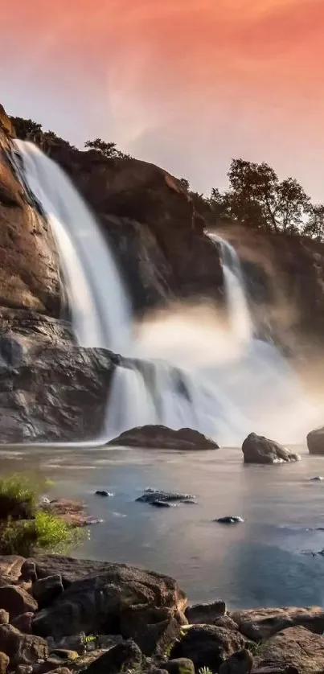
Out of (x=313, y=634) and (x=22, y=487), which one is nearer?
(x=313, y=634)

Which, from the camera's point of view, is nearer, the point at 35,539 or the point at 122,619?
the point at 122,619

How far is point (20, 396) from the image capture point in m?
34.5

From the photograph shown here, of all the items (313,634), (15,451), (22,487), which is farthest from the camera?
(15,451)

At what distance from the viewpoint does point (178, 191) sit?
59.2 metres

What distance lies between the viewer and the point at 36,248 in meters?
44.1

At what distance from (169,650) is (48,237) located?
139ft

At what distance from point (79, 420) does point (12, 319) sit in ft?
25.6

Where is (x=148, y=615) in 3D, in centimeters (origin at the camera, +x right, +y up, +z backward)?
(-15, -297, -701)

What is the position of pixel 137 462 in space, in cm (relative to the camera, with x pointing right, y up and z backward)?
(-94, -472, -2469)

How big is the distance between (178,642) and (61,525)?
18.0 ft

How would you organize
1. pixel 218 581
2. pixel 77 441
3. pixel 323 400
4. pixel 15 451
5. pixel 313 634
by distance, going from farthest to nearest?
1. pixel 323 400
2. pixel 77 441
3. pixel 15 451
4. pixel 218 581
5. pixel 313 634

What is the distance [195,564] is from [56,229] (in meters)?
40.9

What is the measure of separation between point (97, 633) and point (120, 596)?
0.46m

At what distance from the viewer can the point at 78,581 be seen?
7816 millimetres

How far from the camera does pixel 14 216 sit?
4356cm

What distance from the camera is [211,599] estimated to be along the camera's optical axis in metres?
8.81

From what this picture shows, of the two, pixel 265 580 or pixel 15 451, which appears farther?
pixel 15 451

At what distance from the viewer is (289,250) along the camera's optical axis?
70312mm

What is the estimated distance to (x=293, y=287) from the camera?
68.5 metres

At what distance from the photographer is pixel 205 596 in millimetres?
8930

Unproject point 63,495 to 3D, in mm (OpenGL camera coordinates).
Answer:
(-2508, -4061, -16828)

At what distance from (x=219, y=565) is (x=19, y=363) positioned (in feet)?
86.3
